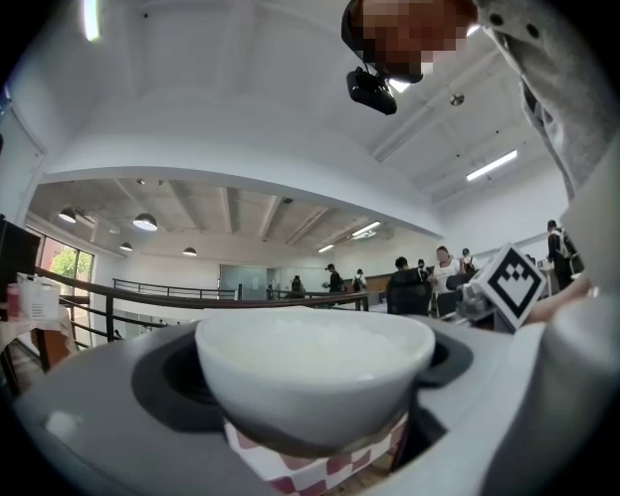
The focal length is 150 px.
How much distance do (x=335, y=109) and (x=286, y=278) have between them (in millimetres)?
4608

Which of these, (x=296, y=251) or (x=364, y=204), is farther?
(x=296, y=251)

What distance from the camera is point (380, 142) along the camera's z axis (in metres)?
2.341

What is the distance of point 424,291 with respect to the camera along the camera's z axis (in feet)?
3.892

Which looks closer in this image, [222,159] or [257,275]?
[222,159]

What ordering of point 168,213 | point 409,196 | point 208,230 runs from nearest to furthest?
point 409,196, point 168,213, point 208,230

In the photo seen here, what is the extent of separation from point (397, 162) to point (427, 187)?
1.295 meters

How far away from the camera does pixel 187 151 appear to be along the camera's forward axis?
3.696 ft

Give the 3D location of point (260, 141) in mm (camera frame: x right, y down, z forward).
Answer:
(-599, -1287, 1536)

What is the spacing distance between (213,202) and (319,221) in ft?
10.664

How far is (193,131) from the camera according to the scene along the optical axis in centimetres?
118.5

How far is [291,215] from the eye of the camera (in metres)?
4.657

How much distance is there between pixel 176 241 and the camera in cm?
411.7

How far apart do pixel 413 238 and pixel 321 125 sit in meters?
4.123

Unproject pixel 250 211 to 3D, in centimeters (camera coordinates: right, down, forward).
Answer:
(-189.5, -116.9, 450.7)

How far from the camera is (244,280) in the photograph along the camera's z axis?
503.9 cm

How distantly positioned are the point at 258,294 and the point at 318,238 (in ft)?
10.006

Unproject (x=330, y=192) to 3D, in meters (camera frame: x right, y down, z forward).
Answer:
(0.262, -0.696, 1.798)

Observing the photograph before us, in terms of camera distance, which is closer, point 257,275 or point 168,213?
point 168,213

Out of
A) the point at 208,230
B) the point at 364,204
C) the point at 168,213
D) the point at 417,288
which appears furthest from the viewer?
the point at 208,230

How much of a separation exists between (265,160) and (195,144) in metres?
0.804

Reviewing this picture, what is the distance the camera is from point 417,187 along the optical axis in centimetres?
318.4

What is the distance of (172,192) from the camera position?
267.4 centimetres
